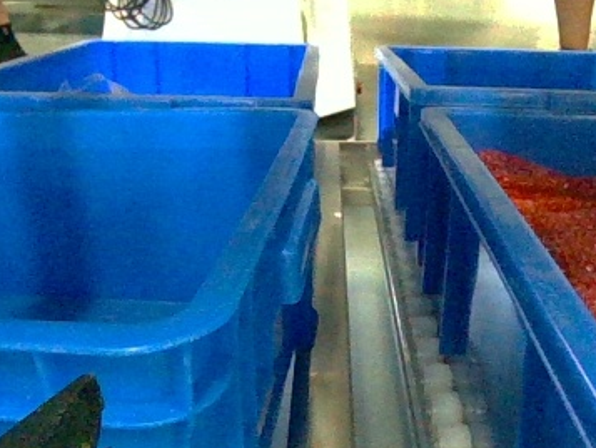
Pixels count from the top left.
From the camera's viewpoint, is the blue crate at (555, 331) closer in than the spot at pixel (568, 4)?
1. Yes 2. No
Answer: 1
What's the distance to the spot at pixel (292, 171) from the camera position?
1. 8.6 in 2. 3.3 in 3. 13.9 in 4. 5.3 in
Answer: 3
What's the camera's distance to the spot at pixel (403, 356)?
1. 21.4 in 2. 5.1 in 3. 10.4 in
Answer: 1
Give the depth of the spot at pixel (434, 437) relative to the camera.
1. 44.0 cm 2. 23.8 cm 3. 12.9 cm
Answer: 1
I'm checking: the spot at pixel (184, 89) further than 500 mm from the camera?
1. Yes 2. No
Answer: 1
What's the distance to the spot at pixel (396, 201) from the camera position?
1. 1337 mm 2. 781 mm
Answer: 2
